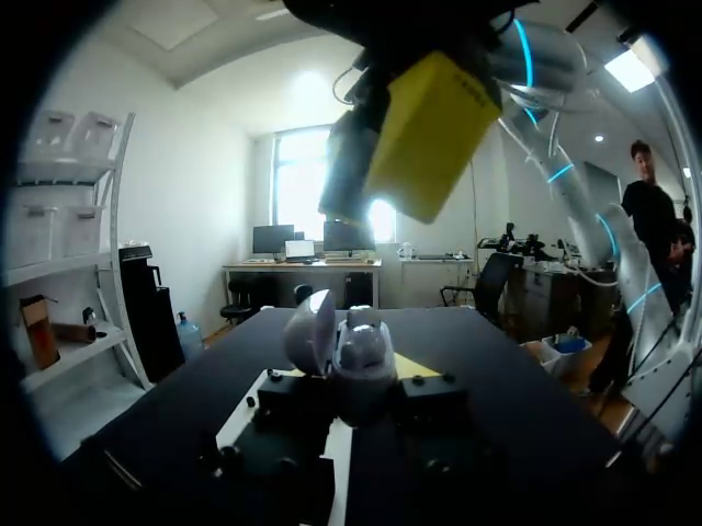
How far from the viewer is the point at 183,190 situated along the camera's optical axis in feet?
5.298

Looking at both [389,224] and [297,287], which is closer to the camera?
[297,287]

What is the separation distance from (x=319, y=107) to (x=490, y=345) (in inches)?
113.91

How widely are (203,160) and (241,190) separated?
32.14 inches

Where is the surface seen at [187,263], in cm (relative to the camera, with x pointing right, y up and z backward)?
(-165.1, 4.2, -173.5)

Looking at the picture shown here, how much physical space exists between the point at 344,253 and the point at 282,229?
0.836 metres

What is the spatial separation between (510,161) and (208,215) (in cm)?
374.6

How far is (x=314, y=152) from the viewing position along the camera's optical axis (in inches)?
112.84

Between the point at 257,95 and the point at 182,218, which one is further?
the point at 257,95

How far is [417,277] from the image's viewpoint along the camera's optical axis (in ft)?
8.240

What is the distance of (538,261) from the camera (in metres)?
1.576

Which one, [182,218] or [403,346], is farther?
[182,218]

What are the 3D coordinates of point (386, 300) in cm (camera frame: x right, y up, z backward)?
(31.1, -40.3, -280.9)

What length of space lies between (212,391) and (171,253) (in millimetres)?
1939

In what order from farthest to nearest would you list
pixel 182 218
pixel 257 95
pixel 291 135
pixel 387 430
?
1. pixel 291 135
2. pixel 257 95
3. pixel 182 218
4. pixel 387 430

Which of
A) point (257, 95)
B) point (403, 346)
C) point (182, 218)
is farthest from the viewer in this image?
point (257, 95)

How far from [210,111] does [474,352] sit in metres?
2.997

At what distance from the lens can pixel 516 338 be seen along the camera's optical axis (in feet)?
5.596

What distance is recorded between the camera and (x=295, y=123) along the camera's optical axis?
256.9 cm

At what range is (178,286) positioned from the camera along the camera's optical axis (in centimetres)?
160.8

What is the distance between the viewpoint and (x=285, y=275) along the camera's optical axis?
2.669m

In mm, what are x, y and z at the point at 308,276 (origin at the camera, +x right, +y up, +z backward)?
(-611, -101, -2642)

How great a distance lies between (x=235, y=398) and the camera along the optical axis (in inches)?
10.45
